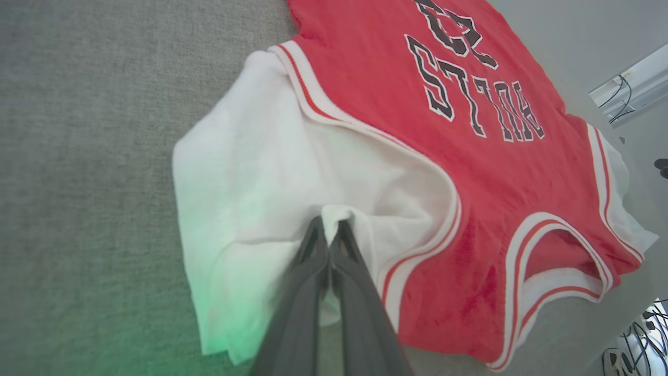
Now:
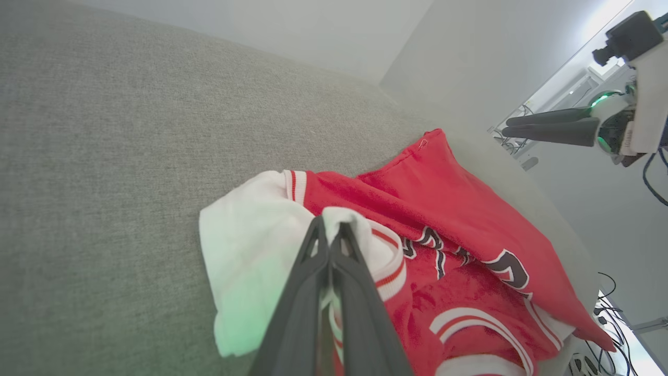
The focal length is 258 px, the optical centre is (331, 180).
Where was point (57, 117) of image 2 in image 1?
out of view
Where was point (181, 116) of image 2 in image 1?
out of view
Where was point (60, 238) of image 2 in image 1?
[188, 27]
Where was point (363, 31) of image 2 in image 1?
out of view
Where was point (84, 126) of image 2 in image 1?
out of view
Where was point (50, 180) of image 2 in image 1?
out of view
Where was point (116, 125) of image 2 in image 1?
out of view
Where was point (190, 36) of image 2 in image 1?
out of view
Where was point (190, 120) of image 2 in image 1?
out of view
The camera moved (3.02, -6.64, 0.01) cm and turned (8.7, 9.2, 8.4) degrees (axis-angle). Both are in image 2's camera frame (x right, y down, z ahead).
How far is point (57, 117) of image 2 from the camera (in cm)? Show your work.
In image 1: out of view, so can't triangulate
Depth by eye ≈ 13.9 cm
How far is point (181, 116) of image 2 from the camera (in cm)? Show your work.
In image 1: out of view, so can't triangulate
Depth by eye ≈ 17.8 cm
